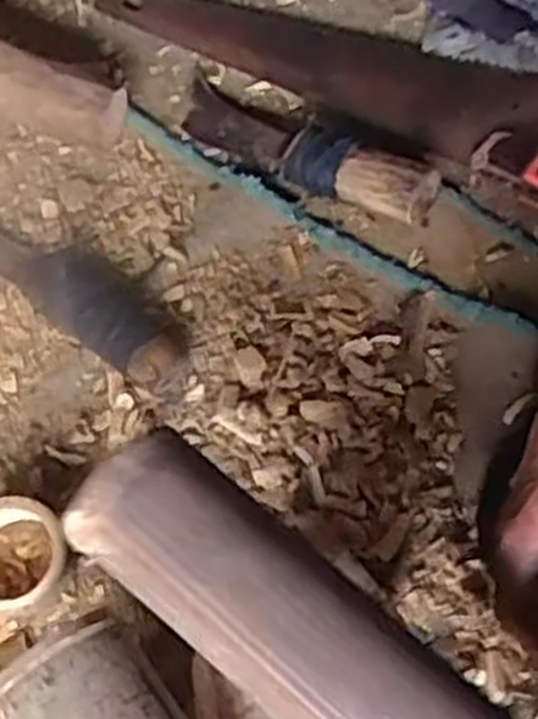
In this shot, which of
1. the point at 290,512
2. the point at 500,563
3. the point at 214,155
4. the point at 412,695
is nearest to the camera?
the point at 412,695

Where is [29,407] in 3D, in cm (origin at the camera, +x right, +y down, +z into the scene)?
(-16.8, 3.4, 68.2)

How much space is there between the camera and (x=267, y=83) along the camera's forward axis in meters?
0.798

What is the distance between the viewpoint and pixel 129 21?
835mm

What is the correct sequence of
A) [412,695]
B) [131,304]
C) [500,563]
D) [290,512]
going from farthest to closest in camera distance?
[131,304] → [290,512] → [500,563] → [412,695]

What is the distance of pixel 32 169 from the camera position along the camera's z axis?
0.777 metres

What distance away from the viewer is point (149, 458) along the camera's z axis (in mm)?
462

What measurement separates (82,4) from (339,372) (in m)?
0.422

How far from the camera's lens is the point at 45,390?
0.687 m

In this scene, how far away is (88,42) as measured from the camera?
0.829m

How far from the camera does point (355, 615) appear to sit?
0.446 m

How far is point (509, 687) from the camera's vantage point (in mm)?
577

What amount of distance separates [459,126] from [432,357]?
0.197 metres

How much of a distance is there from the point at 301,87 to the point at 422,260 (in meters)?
0.187

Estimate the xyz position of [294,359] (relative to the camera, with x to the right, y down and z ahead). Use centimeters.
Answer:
(1.8, 0.0, 68.5)

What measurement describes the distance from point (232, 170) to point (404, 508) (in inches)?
11.74

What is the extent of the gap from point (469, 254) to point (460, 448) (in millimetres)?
155

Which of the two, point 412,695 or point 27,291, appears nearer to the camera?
point 412,695

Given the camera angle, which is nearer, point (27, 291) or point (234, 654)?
point (234, 654)

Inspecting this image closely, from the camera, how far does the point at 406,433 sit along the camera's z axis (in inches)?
25.77

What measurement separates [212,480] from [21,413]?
10.13 inches

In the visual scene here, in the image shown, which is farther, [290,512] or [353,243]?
[353,243]

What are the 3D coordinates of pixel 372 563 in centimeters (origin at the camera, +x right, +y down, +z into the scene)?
(6.7, 13.2, 61.7)
